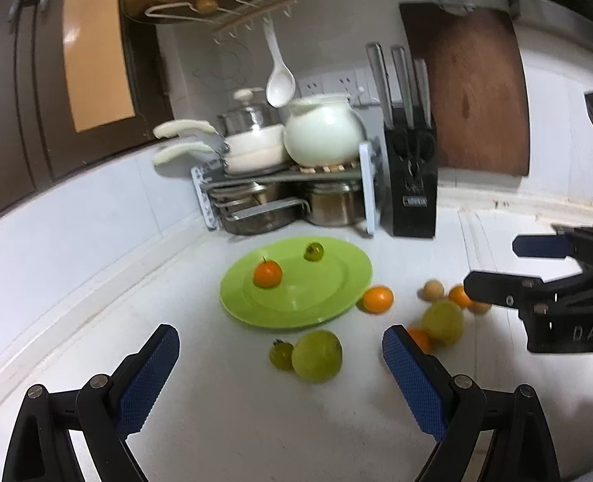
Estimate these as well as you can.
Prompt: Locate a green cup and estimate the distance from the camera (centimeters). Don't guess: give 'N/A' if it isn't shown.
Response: N/A

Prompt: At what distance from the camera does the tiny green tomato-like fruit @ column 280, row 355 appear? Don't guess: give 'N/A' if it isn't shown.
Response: 24.3 cm.

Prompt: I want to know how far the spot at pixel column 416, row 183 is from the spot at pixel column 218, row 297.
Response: 37.6 cm.

